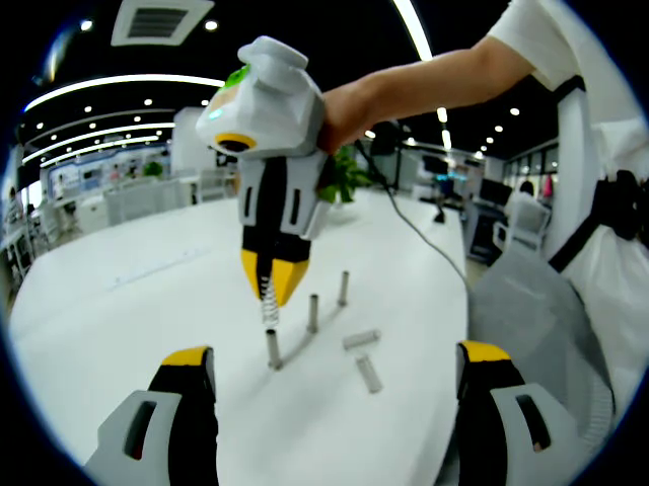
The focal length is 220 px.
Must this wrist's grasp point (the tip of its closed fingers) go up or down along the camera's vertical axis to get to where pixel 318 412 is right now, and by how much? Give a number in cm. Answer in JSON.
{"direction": "down", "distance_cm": 10.2}

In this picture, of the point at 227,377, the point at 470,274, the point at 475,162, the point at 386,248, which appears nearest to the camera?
the point at 227,377

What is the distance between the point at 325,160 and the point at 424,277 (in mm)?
396

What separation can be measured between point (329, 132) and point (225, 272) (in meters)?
0.349

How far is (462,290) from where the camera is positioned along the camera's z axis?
40.6cm

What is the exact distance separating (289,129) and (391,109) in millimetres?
123

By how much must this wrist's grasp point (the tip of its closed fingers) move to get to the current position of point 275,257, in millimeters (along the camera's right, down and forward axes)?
(-48, -51, 52)

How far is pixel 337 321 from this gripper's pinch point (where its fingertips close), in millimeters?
193

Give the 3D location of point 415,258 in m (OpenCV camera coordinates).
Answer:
(0.224, 0.028, 0.548)

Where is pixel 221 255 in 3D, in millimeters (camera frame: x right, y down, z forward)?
(-259, 18, 462)

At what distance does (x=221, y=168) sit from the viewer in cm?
269.7

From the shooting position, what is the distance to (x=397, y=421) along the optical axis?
155 millimetres

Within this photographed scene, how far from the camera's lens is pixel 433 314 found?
1.073 feet

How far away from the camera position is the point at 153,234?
1.765 ft

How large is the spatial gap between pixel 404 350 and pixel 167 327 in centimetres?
33.2

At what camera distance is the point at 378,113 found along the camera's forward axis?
0.172 metres

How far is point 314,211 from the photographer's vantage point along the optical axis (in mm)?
151

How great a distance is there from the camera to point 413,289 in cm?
40.3

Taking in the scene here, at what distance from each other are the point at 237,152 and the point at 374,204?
125.4 cm

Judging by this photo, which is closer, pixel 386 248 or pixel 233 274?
pixel 233 274

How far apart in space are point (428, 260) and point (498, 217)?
8.104 ft

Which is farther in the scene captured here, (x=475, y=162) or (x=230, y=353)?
(x=475, y=162)

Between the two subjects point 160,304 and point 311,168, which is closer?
point 311,168

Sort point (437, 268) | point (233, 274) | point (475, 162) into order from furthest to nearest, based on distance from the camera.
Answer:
point (475, 162) → point (437, 268) → point (233, 274)

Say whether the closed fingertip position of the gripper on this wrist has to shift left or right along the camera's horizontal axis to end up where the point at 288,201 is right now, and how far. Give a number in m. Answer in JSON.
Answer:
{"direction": "left", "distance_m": 0.036}

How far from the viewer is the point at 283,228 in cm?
16.1

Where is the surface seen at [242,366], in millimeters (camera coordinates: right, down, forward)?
(-102, 136, 206)
